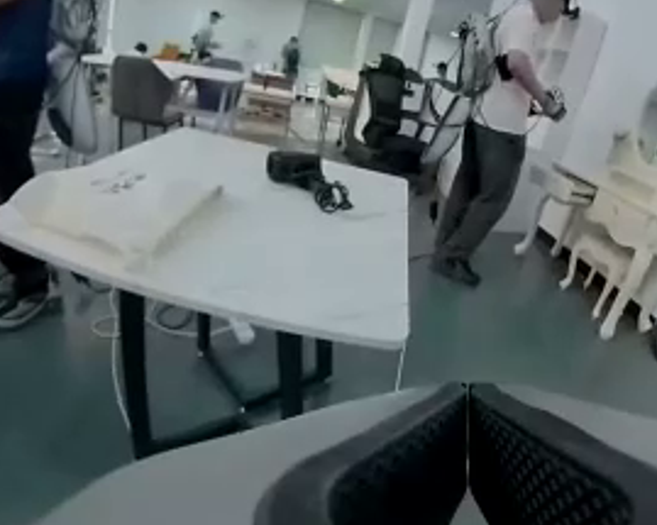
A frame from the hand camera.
which nearer the spot at pixel (648, 113) vs the spot at pixel (362, 240): The spot at pixel (362, 240)
the white shirt at (506, 108)-the spot at pixel (409, 79) closer to camera: The white shirt at (506, 108)
line length the white shirt at (506, 108) to the spot at pixel (555, 260): 1.4 m
distance camera to the spot at pixel (186, 411): 1.2 m
depth reading for the spot at pixel (555, 260): 2.4 m
the spot at pixel (448, 228) depth (from camera): 2.1 m
dist the spot at pixel (523, 377) to the spot at pixel (648, 113): 1.9 m
